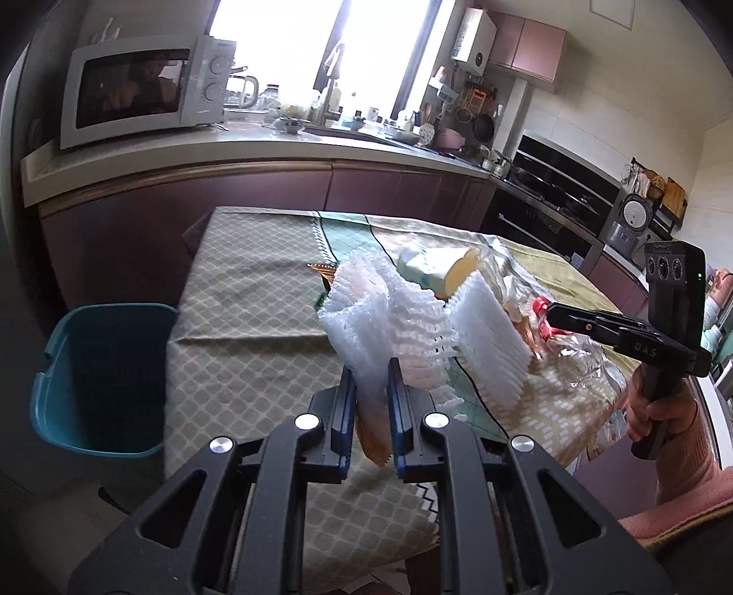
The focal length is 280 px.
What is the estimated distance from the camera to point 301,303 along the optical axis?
0.835 feet

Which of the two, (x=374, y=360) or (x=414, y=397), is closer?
(x=414, y=397)

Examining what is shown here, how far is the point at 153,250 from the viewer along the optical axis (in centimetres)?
46.2

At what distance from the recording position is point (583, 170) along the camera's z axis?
4.992 ft

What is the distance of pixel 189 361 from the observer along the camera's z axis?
168 mm

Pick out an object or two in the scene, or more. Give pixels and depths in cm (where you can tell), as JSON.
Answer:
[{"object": "tablecloth", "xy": [247, 293], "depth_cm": 24.4}, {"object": "teal bin", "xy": [98, 380]}]

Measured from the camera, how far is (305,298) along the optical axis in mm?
262

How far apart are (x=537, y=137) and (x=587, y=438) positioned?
2364 mm

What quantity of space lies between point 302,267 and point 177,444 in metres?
0.221

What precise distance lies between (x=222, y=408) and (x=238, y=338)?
6.3cm

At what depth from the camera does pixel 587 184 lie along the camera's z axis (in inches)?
59.89

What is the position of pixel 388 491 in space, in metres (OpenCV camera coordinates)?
(0.011, 0.117, 0.139)

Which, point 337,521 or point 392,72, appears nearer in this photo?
point 337,521

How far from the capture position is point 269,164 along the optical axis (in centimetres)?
57.4

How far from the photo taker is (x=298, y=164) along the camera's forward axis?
2.094 feet

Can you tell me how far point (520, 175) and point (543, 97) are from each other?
908mm

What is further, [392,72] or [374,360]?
[392,72]

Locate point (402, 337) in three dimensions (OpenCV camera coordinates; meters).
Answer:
(0.015, 0.019, 0.129)
